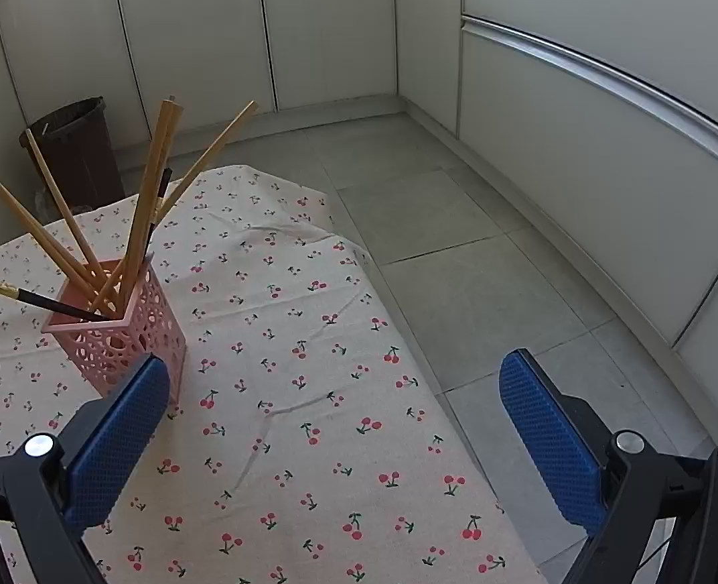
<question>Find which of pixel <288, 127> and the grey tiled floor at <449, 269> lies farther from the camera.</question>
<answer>Pixel <288, 127> is more distant.</answer>
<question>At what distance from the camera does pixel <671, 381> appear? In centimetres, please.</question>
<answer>About 55.9 centimetres from the camera.</answer>
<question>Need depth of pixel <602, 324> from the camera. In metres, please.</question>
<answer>0.667 metres or so.</answer>
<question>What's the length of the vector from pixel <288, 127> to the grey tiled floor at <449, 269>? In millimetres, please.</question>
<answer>I'd say 767 millimetres.</answer>
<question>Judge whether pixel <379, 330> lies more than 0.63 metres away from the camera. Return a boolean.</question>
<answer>False</answer>
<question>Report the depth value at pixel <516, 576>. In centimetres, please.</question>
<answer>20.3 centimetres from the camera.</answer>
